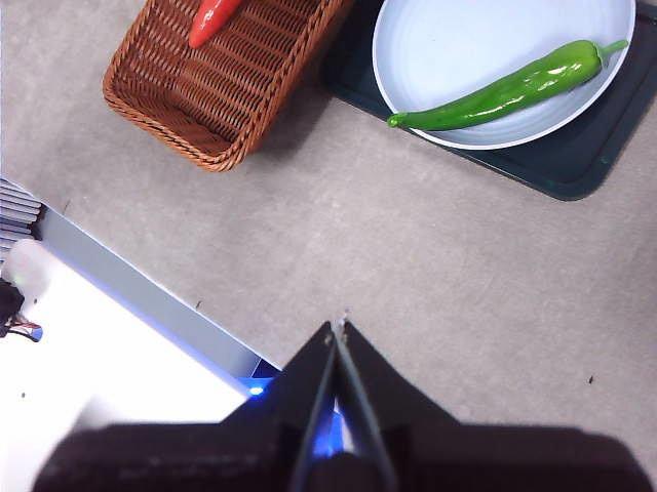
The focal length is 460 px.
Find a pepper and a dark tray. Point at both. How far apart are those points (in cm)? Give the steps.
Pepper: pixel (573, 64), depth ≈ 33.9 cm
Dark tray: pixel (567, 163), depth ≈ 36.1 cm
Gap across the image ≈ 6.9 cm
Depth gap = 36.1 - 33.9 = 2.2 cm
Distance = √(gap across the image² + depth gap²) = √(6.9² + 2.2²) = 7.2 cm
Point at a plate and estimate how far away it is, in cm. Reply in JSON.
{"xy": [438, 50], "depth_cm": 41.0}
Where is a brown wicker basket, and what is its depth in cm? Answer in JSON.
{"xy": [208, 99], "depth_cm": 47.9}
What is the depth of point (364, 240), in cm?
41.2
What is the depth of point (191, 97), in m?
0.486
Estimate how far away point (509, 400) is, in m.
0.352
